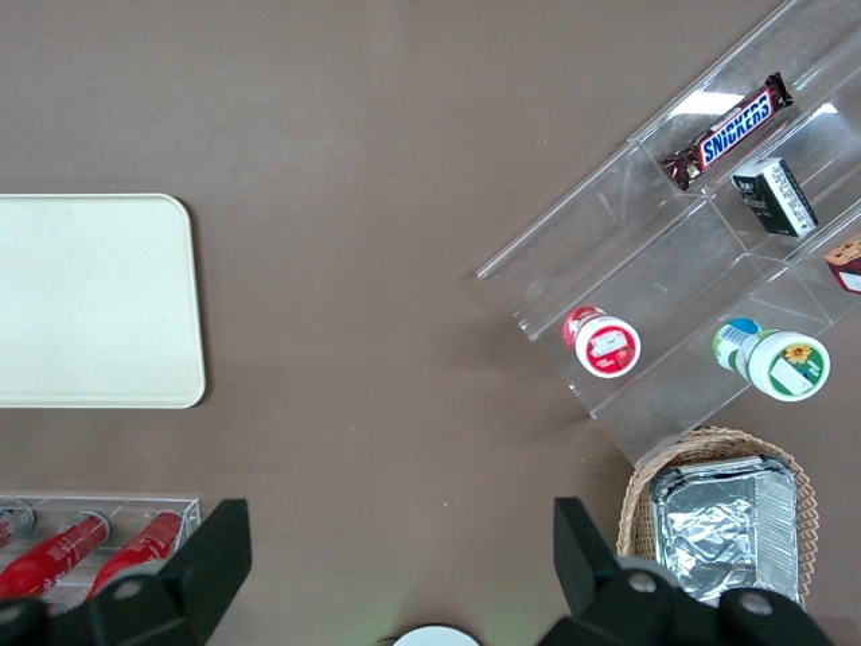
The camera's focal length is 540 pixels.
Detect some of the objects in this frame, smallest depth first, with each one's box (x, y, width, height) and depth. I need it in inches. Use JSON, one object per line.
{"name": "white red container", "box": [562, 306, 78, 72], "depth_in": 16.7}
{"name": "clear plastic organizer", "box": [479, 0, 382, 463], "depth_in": 23.9}
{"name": "wicker basket", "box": [616, 427, 203, 173], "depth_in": 24.7}

